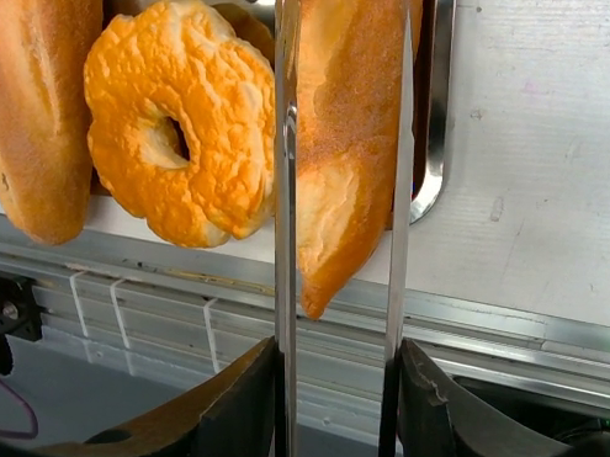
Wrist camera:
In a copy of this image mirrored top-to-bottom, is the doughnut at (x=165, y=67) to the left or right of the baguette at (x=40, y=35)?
right
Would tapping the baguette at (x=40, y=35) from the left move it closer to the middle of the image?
yes
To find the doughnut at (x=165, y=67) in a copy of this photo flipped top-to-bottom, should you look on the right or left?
left
